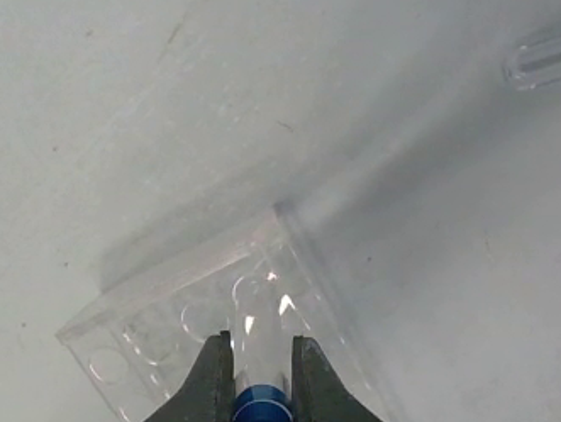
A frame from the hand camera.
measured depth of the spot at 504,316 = 0.221 m
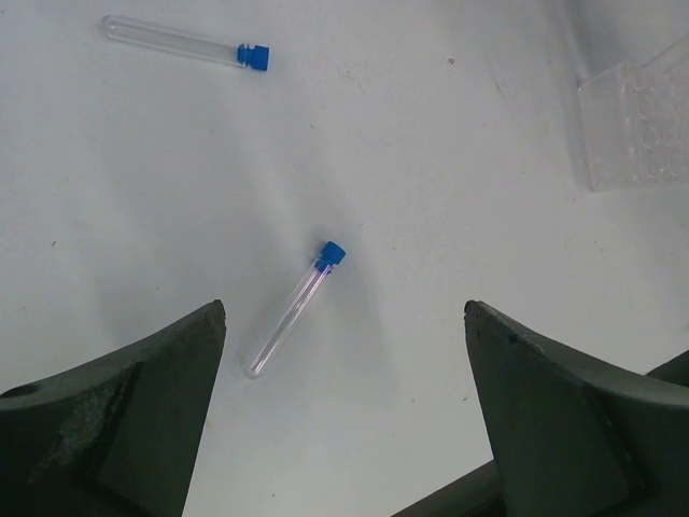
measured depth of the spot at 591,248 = 0.288 m
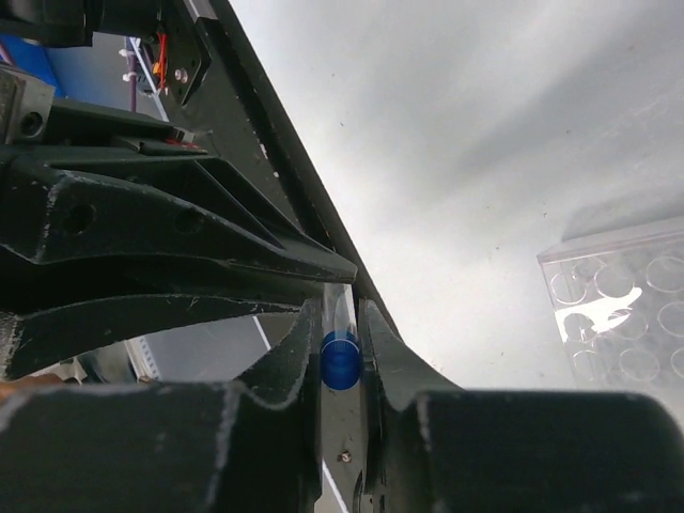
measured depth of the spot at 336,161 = 0.315 m
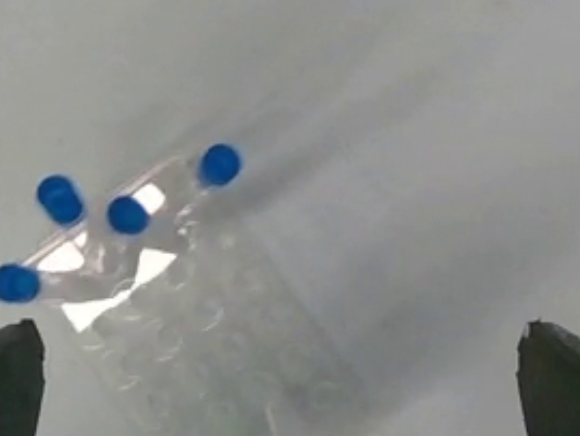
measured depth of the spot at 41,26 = 0.362 m
